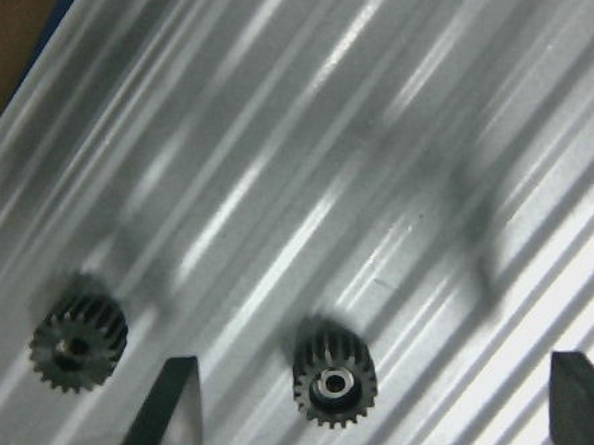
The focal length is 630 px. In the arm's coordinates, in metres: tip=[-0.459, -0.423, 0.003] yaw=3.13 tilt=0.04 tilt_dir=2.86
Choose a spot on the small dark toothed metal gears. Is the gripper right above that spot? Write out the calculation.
Small dark toothed metal gears: at (332, 377)
Spot straight below the gripper: (371, 373)
Gap right in the image ≈ -0.010 m
Gap up in the image ≈ -0.002 m
Image right, in the arm's axes = (cos(yaw), sin(yaw)) = (cos(3.13), sin(3.13)) = (-1.000, 0.012)
Image up, in the arm's axes = (-sin(yaw), cos(yaw)) = (-0.012, -1.000)
Move = gap right × image right + gap up × image up = -0.010 × (-1.000, 0.012) + (-0.002) × (-0.012, -1.000) = (0.010, 0.002) m
New position = tip + move = (-0.459, -0.423) + (0.010, 0.002) = (-0.449, -0.421) m
Length of the move = √(0.010² + 0.002²) = 0.010 m
Lined up (within 0.02 m)? 0.010 < 0.02, so yes
